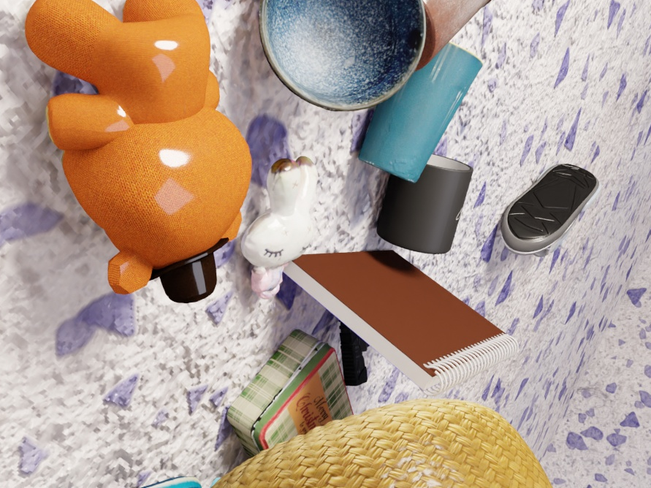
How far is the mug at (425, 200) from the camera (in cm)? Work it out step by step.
Endpoints: (436, 155), (409, 250)
True span ≈ 10.3 cm
Span in pixels = sqrt((436 - 409)^2 + (250 - 155)^2) = 99 px
Focal length ≈ 670 px
Distance from the camera = focal length * true span / span in pixels = 670 * 10.3 / 99 = 69.7 cm
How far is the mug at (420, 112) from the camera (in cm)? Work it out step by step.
Endpoints: (453, 44), (383, 170)
True span ≈ 13.2 cm
Span in pixels = sqrt((453 - 383)^2 + (170 - 44)^2) = 144 px
Distance from the camera = focal length * true span / span in pixels = 670 * 13.2 / 144 = 61.4 cm
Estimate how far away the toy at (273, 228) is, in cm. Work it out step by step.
Endpoints: (308, 158), (254, 293)
True span ≈ 11.6 cm
Span in pixels = sqrt((308 - 254)^2 + (293 - 158)^2) = 145 px
Distance from the camera = focal length * true span / span in pixels = 670 * 11.6 / 145 = 53.6 cm
